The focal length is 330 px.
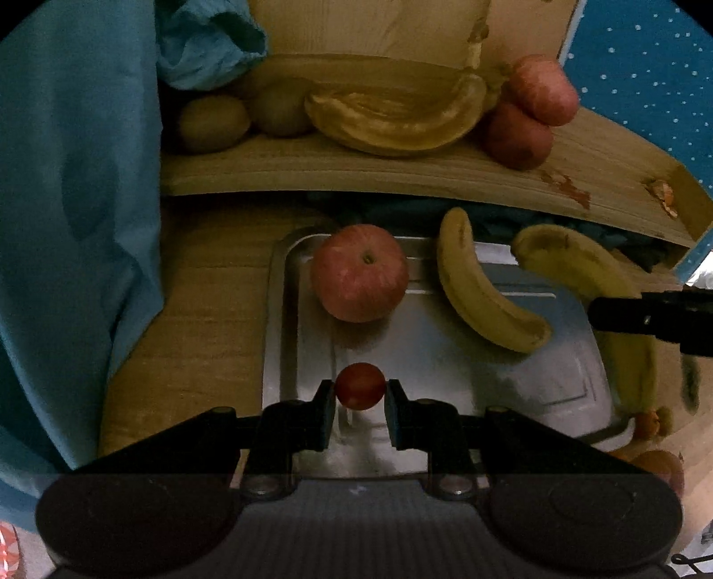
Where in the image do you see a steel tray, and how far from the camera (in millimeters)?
(548, 383), 229 millimeters

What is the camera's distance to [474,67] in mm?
200

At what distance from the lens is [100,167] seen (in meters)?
0.151

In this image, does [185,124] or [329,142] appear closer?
[185,124]

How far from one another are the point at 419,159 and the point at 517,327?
155mm

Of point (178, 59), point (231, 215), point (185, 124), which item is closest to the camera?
point (178, 59)

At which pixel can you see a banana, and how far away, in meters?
[484,296], 0.226 meters

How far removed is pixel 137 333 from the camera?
0.212 m

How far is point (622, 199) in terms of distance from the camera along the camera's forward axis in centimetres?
28.4

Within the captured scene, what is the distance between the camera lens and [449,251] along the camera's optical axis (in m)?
0.238

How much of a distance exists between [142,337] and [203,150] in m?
0.158

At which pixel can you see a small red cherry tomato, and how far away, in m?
(360, 385), 0.151 m

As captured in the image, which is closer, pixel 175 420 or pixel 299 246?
pixel 175 420

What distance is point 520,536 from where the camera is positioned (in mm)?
41

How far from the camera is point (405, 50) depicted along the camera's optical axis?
9.31 inches

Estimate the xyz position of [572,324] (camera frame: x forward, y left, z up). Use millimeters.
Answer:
(261, -200, -13)

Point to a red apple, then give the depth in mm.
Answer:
[359,279], 193 mm

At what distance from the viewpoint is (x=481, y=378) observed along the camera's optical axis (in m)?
0.227

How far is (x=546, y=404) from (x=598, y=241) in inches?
8.54

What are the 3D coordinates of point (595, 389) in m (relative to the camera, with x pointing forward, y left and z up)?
(0.229, -0.207, -0.069)

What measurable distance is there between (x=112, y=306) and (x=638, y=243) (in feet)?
1.879

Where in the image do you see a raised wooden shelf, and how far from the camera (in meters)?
[401, 172], 0.242 meters
